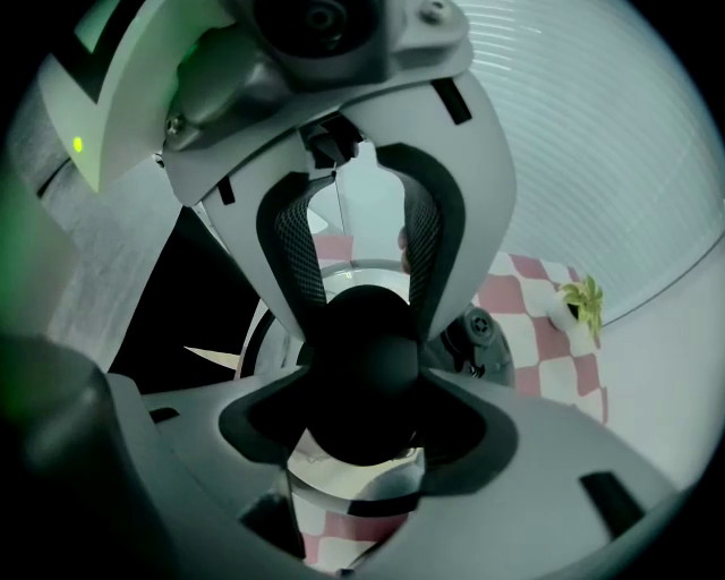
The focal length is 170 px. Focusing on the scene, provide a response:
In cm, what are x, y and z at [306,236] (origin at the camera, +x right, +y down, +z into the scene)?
(-3.6, -3.3, 10.3)

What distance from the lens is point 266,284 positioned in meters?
0.090

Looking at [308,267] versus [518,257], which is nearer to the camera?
[308,267]

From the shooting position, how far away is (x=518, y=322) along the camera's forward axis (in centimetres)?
18.6

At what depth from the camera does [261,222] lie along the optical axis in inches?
2.66

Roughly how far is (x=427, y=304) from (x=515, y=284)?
0.771 ft

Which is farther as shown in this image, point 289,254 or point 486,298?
point 486,298

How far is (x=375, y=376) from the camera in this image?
7.8cm

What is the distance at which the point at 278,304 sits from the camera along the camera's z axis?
97mm

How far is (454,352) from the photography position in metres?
0.104

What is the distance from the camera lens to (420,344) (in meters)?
0.091

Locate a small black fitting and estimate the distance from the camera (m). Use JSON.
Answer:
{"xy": [480, 333], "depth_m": 0.099}

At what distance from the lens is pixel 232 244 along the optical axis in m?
0.074

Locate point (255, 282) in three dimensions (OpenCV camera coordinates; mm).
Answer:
(-63, -3, 90)

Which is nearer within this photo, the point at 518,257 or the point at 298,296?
the point at 298,296

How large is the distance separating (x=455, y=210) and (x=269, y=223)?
79 millimetres

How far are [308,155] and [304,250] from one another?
5.8 centimetres

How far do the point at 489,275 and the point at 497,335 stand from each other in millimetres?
162
